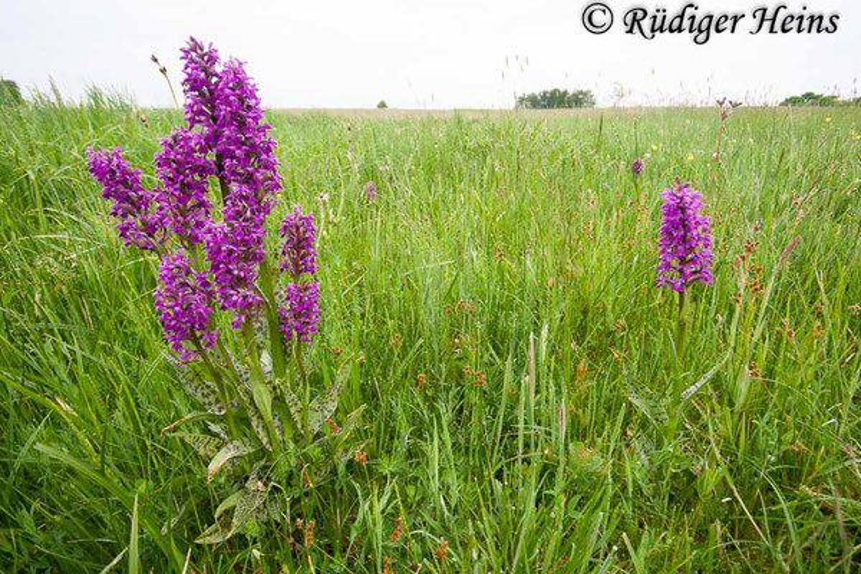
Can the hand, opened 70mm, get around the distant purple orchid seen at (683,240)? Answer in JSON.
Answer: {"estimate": true}
